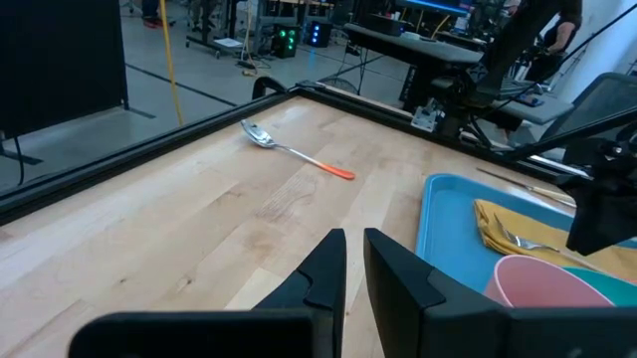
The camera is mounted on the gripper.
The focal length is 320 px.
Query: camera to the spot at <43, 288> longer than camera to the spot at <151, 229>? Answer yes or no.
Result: no
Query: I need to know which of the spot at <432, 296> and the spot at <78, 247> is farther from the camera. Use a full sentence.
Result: Comparing the spot at <78, 247> and the spot at <432, 296>, the more distant object is the spot at <78, 247>.
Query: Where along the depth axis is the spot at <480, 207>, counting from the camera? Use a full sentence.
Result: The spot at <480, 207> sits 481 mm from the camera.
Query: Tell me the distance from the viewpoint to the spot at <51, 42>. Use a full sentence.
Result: Looking through the camera, the spot at <51, 42> is about 1728 mm away.
